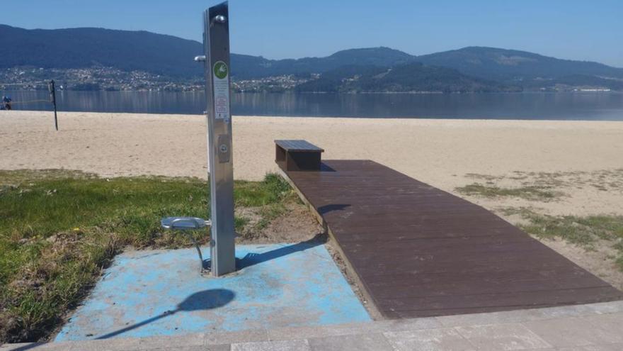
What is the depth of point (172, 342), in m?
2.977
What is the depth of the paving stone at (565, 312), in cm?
338.3
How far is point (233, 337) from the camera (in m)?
3.029
